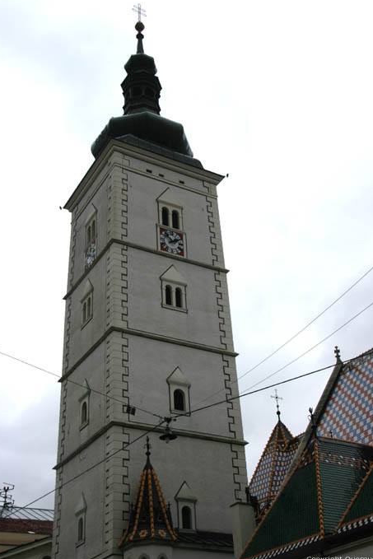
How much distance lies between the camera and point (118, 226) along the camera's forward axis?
93.8 feet

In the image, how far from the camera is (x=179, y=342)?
2685cm

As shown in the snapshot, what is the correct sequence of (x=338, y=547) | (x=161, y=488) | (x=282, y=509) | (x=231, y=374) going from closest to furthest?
(x=338, y=547), (x=282, y=509), (x=161, y=488), (x=231, y=374)

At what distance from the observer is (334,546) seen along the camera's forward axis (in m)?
16.6

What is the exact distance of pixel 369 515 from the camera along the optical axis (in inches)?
643

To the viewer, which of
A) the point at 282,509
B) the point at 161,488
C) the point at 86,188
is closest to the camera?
the point at 282,509

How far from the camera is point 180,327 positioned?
27.4m

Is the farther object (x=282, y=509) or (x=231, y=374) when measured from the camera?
(x=231, y=374)

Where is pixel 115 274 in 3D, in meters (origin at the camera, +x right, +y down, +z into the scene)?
(-2.61, -0.18, 27.10)

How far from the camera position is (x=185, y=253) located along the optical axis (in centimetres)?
2982

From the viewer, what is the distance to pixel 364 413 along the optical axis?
80.5 ft

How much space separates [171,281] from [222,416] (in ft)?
18.3

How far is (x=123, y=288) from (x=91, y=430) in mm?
5218

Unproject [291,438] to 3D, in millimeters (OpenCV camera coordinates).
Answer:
(3948, 5953, 27613)

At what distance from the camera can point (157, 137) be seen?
111 ft

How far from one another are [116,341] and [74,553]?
706cm

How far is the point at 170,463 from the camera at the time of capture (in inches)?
945

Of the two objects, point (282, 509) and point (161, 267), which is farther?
point (161, 267)

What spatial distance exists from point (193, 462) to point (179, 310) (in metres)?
5.93

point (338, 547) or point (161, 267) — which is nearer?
point (338, 547)

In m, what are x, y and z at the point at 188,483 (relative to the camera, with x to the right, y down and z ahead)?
(0.05, 6.62, 23.92)

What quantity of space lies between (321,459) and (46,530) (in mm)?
22013

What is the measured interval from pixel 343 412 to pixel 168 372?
20.4 ft
